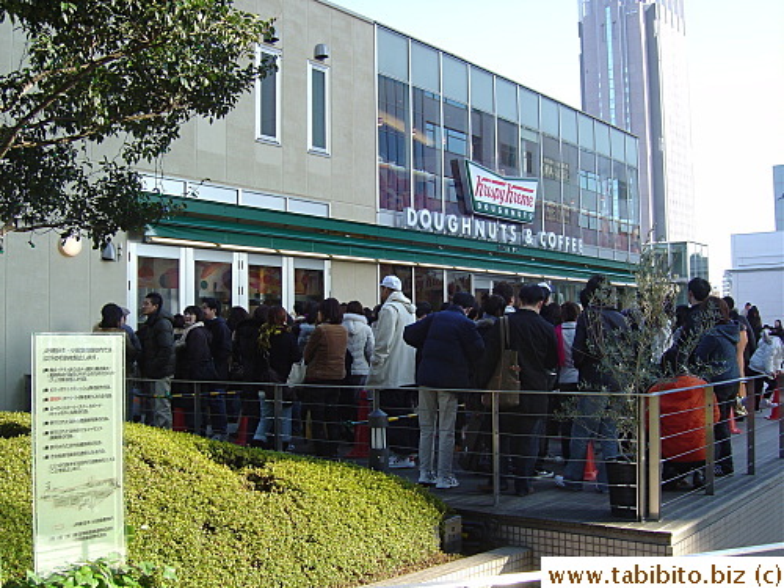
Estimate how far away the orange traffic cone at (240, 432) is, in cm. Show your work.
Endpoints: (246, 416), (240, 445)
Real size ≈ 36.7 cm
Size in the image = √((246 - 240)² + (445 - 416)²) = 30 px
Focal length ≈ 830 px
Distance = focal length × real size / size in the image = 830 × 36.7 / 30 = 1015.4 cm
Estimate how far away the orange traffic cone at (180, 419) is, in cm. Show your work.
Endpoints: (180, 407), (179, 431)
Real size ≈ 30.2 cm
Size in the image = √((180 - 179)² + (431 - 407)²) = 24 px
Distance = focal length × real size / size in the image = 830 × 30.2 / 24 = 1044.4 cm
